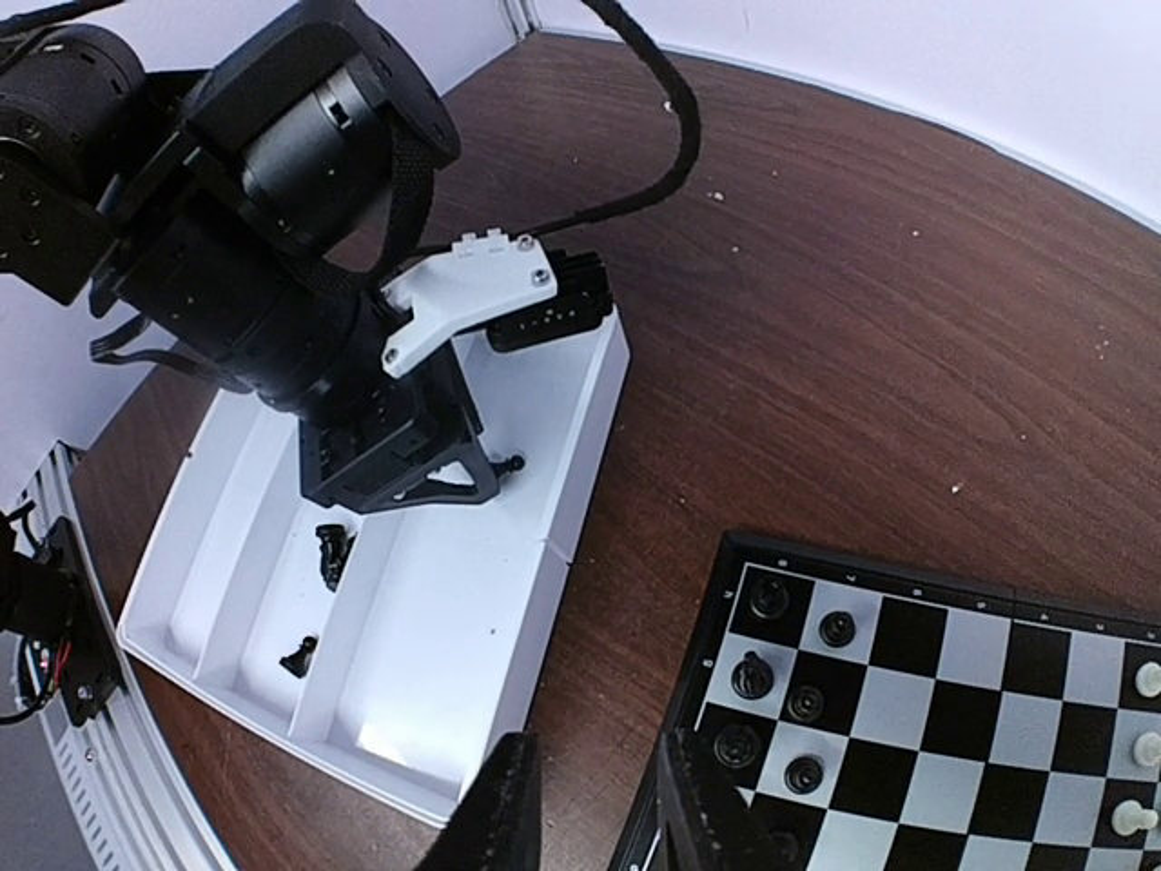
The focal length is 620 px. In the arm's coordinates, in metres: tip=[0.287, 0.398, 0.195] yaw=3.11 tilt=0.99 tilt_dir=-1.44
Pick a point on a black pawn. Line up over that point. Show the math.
Black pawn: pixel (837, 626)
Spot straight below the gripper: (697, 765)
Error right in the picture: about 0.064 m
Error up in the picture: about 0.052 m
Picture right, in the arm's axes = (cos(yaw), sin(yaw)) = (cos(3.11), sin(3.11)) = (-1.000, 0.032)
Picture up, in the arm's axes = (-sin(yaw), cos(yaw)) = (-0.032, -1.000)
Move = error right * picture right + error up * picture up = 0.064 * (-1.000, 0.032) + 0.052 * (-0.032, -1.000) = (-0.066, -0.050) m
New position = tip + move = (0.287, 0.398) + (-0.066, -0.050) = (0.221, 0.348) m
Distance to move = sqrt((-0.066)^2 + (-0.050)^2) = 0.083 m
Lined up to begin with (within 0.02 m)? 0.083 >= 0.02, so no
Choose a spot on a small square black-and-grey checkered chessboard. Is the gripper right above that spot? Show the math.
Small square black-and-grey checkered chessboard: pixel (976, 726)
Spot straight below the gripper: (697, 765)
Error right in the picture: about 0.122 m
Error up in the picture: about -0.001 m
Picture right, in the arm's axes = (cos(yaw), sin(yaw)) = (cos(3.11), sin(3.11)) = (-1.000, 0.032)
Picture up, in the arm's axes = (-sin(yaw), cos(yaw)) = (-0.032, -1.000)
Move = error right * picture right + error up * picture up = 0.122 * (-1.000, 0.032) + (-0.001) * (-0.032, -1.000) = (-0.122, 0.005) m
New position = tip + move = (0.287, 0.398) + (-0.122, 0.005) = (0.165, 0.403) m
Distance to move = sqrt((-0.122)^2 + 0.005^2) = 0.122 m
Lined up (within 0.02 m)? 0.122 >= 0.02, so no
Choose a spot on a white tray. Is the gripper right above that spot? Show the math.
White tray: pixel (432, 630)
Spot straight below the gripper: (697, 765)
Error right in the picture: about -0.129 m
Error up in the picture: about 0.069 m
Picture right, in the arm's axes = (cos(yaw), sin(yaw)) = (cos(3.11), sin(3.11)) = (-1.000, 0.032)
Picture up, in the arm's axes = (-sin(yaw), cos(yaw)) = (-0.032, -1.000)
Move = error right * picture right + error up * picture up = -0.129 * (-1.000, 0.032) + 0.069 * (-0.032, -1.000) = (0.127, -0.073) m
New position = tip + move = (0.287, 0.398) + (0.127, -0.073) = (0.414, 0.325) m
Distance to move = sqrt(0.127^2 + (-0.073)^2) = 0.146 m
Lined up (within 0.02 m)? 0.146 >= 0.02, so no
